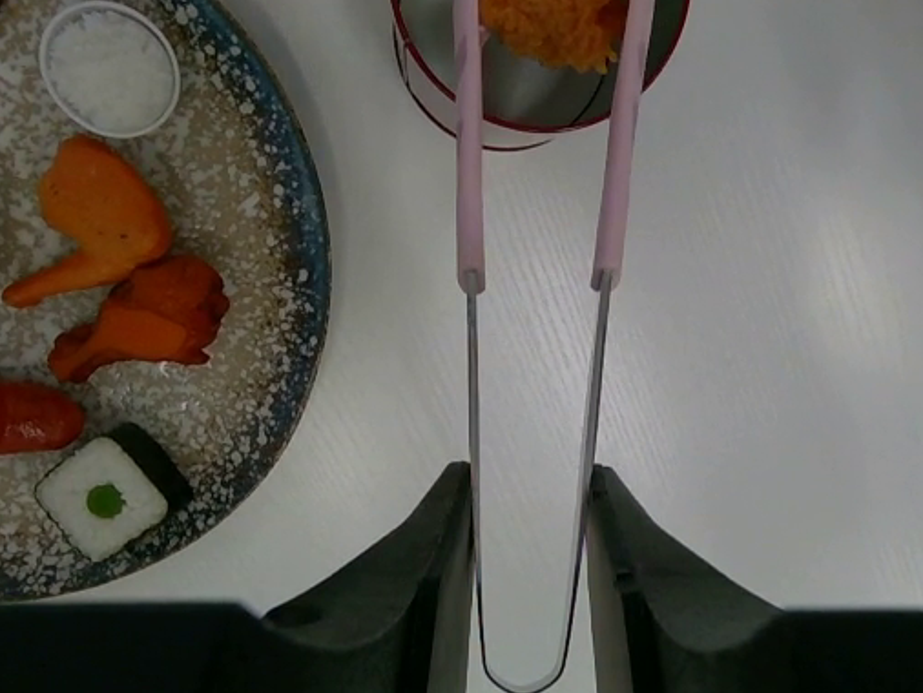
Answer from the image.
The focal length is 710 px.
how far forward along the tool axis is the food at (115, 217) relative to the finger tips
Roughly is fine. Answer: Approx. 12 cm.
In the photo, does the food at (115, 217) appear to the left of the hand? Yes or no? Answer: yes
